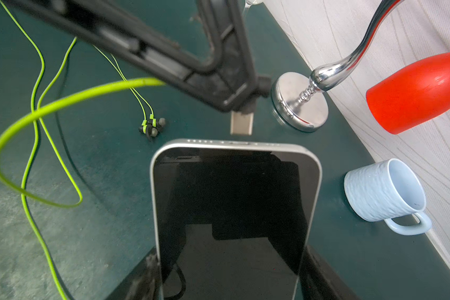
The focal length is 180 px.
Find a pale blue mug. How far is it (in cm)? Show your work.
Position in the image: (384, 191)
Edge pixels: (376, 163), (396, 232)
Apparent span = √((396 − 376)² + (232 − 163)²) = 72 px
Physical span ≈ 13.4 cm
Depth = focal length × physical span ÷ apparent span = 180 × 13.4 ÷ 72 = 33.5 cm
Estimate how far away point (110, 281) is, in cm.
19.5
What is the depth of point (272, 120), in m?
0.40
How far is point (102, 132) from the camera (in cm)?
25.2
